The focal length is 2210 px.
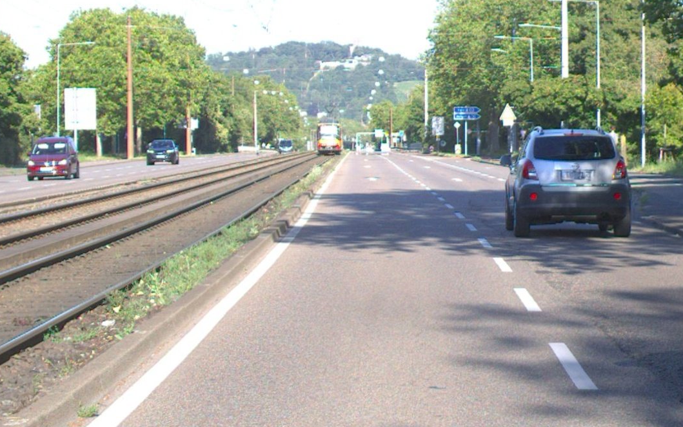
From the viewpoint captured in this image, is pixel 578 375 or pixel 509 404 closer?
pixel 509 404

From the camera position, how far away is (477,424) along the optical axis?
478 inches

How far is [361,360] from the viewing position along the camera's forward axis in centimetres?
1557

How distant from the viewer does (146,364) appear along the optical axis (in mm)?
14038

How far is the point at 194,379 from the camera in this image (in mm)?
14323

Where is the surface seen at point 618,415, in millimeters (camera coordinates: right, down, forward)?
(1563, 1137, 12476)

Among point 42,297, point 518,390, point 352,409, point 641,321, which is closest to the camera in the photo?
point 352,409

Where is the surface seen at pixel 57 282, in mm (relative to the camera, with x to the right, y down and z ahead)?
(-3283, 791, 25751)

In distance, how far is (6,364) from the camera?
1608 centimetres

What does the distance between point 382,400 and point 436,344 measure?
11.8 ft

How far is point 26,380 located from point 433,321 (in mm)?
4904

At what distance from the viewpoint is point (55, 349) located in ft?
55.5

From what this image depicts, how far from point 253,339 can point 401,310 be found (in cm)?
327

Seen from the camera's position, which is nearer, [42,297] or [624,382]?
[624,382]

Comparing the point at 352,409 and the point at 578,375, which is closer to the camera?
the point at 352,409

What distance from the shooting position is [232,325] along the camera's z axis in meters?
18.4

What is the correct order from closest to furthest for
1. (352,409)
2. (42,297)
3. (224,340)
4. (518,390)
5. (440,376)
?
(352,409) < (518,390) < (440,376) < (224,340) < (42,297)

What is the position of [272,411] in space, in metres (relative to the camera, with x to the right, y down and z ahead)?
(-0.39, 1.11, 12.60)

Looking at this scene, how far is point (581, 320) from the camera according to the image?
748 inches

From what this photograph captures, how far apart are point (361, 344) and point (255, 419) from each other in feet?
14.6

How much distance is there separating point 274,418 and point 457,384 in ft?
6.87

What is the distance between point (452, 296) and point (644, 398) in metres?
8.87

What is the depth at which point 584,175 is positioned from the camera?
3321cm
